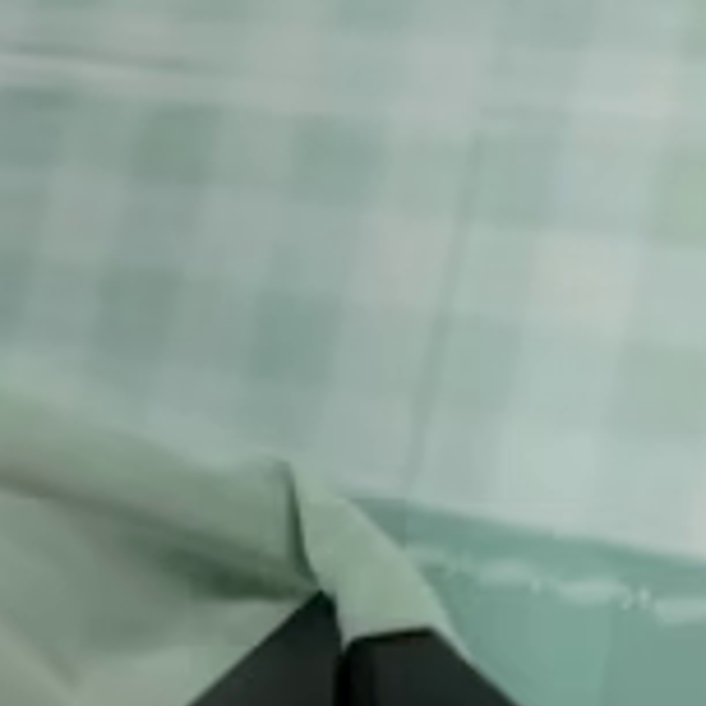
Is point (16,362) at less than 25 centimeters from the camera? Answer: no
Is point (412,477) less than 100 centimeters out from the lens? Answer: yes
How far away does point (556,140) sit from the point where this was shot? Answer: approximately 46.3 centimeters
